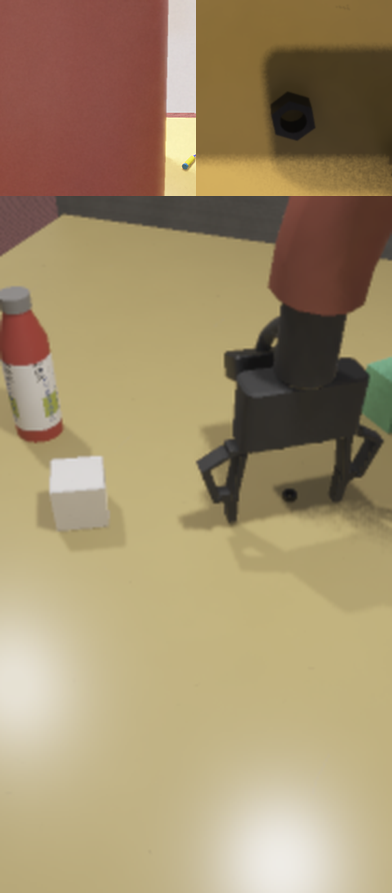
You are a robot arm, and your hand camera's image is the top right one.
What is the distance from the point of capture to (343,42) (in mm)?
103

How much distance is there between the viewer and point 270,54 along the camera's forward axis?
102 mm

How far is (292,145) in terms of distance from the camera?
0.391 ft

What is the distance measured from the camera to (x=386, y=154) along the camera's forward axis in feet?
0.408

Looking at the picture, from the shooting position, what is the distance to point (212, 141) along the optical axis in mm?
115

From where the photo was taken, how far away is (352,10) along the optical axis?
0.322ft

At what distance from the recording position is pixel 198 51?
0.325ft
